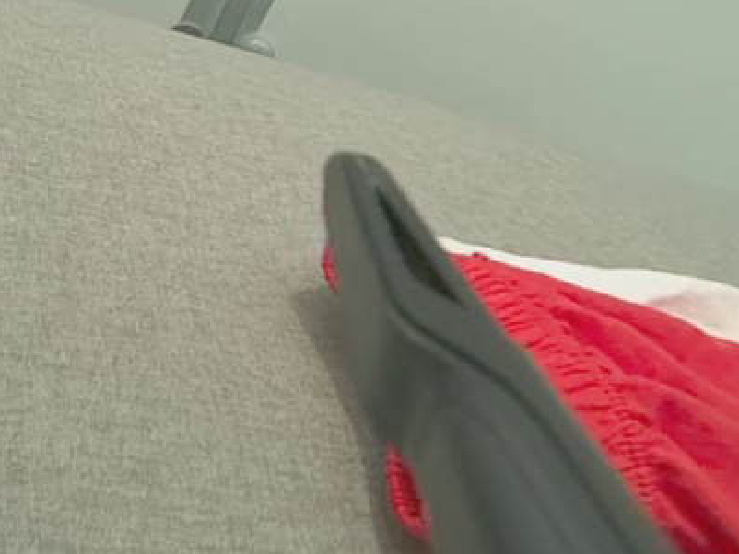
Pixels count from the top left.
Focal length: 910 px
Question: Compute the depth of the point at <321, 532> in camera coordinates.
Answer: 23.0 centimetres from the camera.

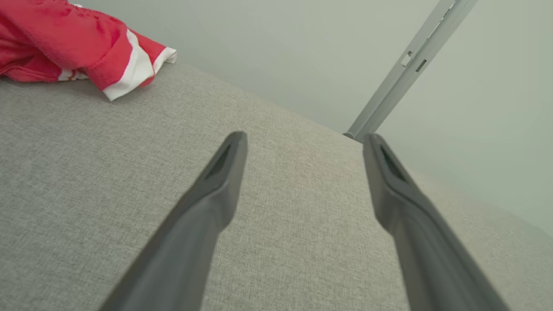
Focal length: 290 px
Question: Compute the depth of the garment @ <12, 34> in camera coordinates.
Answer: 22.9 centimetres from the camera.

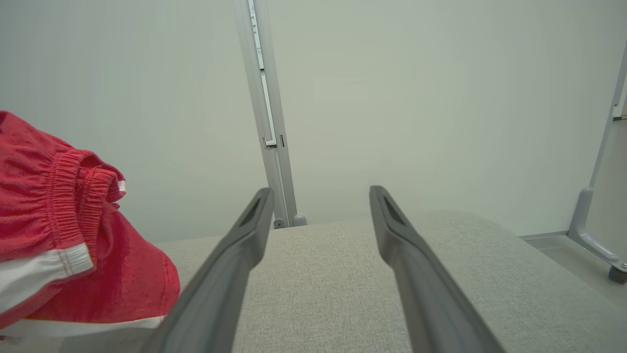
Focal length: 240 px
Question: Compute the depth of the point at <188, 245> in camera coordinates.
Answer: 45.7 centimetres from the camera.

